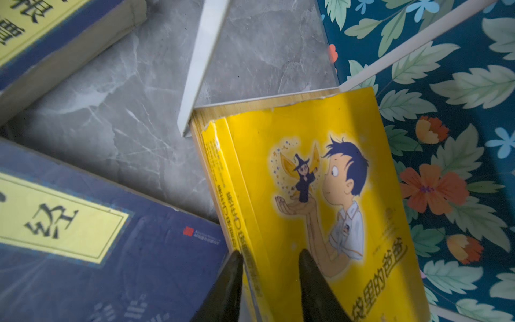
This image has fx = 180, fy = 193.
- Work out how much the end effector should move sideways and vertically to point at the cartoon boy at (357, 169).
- Jog 7.2 cm to the right and 1.3 cm up.
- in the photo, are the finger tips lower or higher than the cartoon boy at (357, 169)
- In the photo, the finger tips appear lower than the cartoon boy at (357, 169).
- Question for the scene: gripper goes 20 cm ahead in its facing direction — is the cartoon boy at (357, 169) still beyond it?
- No
